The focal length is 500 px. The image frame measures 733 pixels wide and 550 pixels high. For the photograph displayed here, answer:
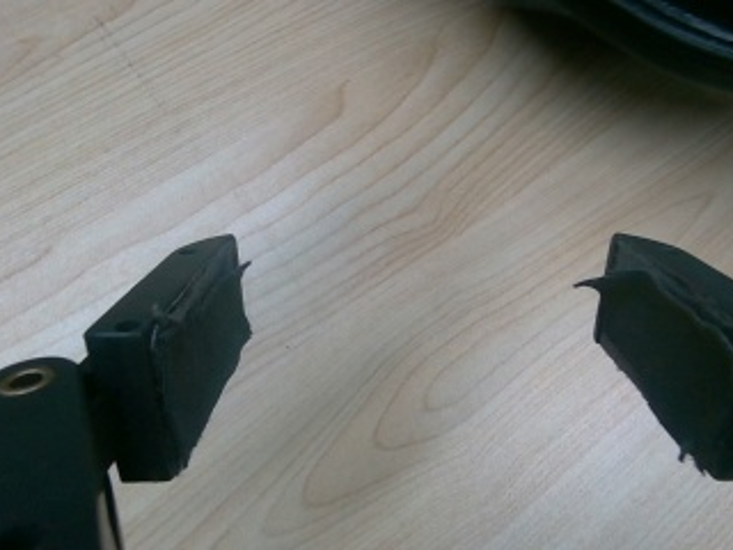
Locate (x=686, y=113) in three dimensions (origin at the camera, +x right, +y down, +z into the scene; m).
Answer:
(0.147, -0.075, 0.222)

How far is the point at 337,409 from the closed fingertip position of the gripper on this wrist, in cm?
8.8

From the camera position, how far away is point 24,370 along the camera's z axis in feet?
0.24

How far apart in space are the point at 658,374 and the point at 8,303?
0.21 metres

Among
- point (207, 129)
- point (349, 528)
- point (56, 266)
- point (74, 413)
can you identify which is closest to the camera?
point (74, 413)

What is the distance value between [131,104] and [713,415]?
22.6 centimetres

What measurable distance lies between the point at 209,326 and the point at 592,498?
15.0 cm

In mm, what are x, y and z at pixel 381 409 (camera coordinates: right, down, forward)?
(6, 48, 177)

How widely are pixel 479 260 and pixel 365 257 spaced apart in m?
0.04

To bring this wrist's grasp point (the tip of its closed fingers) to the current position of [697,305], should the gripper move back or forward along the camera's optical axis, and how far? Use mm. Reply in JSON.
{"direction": "back", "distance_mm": 33}

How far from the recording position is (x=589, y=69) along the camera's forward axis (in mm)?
227

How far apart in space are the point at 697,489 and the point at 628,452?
1.06 inches

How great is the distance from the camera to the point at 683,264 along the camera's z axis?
3.38 inches

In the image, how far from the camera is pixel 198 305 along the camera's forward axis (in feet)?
0.28

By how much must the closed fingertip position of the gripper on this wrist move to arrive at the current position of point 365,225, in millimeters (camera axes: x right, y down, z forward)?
(-9, -15, 91)

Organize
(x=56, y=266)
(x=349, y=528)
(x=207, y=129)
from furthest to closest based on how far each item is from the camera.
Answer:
(x=207, y=129)
(x=56, y=266)
(x=349, y=528)

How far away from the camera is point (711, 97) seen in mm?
226

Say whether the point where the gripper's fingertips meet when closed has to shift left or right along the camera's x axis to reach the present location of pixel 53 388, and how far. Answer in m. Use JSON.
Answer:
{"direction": "left", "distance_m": 0.051}

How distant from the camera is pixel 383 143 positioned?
211 mm

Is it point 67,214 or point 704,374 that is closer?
point 704,374

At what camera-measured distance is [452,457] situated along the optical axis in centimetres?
17.3

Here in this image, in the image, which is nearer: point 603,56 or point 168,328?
point 168,328

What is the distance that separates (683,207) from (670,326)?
0.518 feet

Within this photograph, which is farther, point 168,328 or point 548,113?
point 548,113

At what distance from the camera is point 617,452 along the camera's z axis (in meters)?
0.17

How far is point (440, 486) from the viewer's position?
16.9cm

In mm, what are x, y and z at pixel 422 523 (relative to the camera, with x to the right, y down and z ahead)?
(19, 83, 166)
